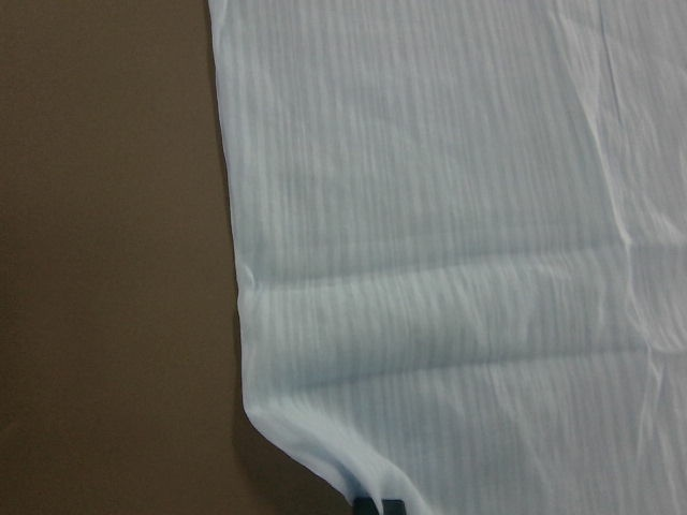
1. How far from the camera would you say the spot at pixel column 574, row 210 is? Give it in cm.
20.9 centimetres
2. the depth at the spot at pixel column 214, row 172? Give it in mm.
202 millimetres
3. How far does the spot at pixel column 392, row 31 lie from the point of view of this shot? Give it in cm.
22.1 centimetres
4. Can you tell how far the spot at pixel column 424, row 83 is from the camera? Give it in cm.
21.7 centimetres
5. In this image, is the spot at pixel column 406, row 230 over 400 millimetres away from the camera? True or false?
false
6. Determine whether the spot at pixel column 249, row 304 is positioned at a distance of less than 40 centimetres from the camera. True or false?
true
